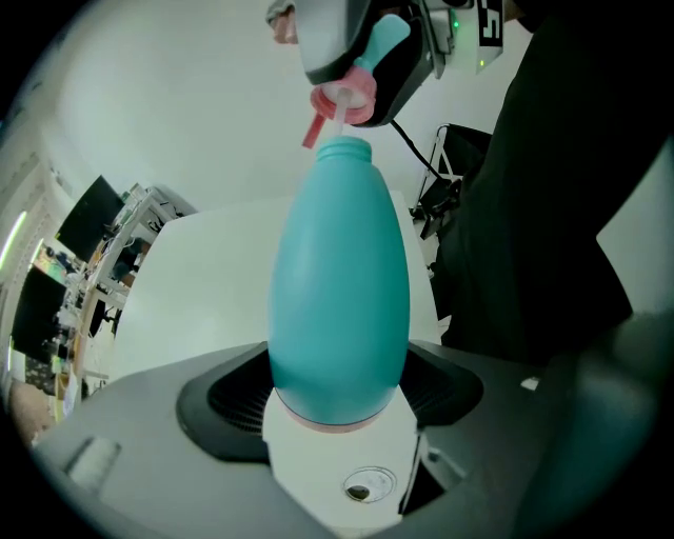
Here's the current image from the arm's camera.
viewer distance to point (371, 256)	3 inches.
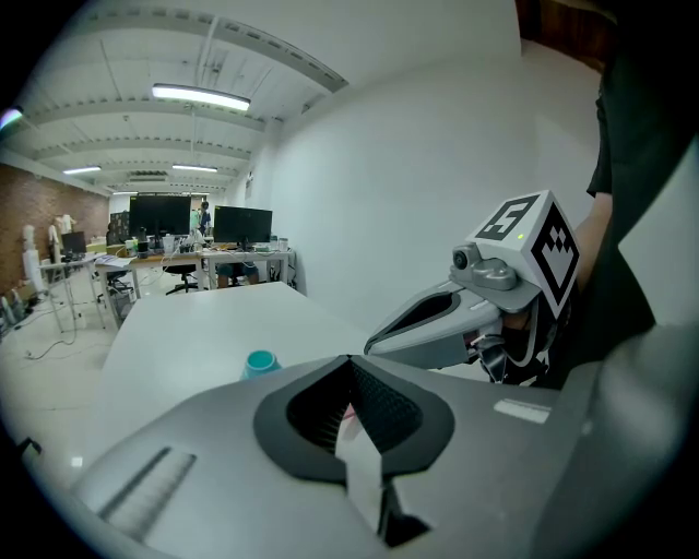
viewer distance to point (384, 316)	46 inches.
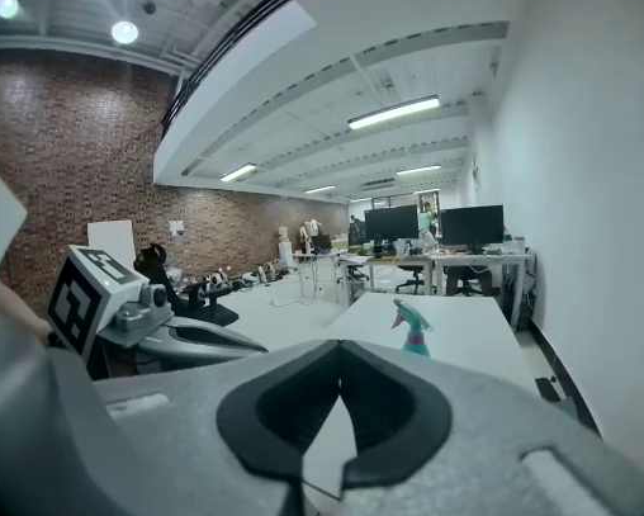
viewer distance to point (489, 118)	62 inches.
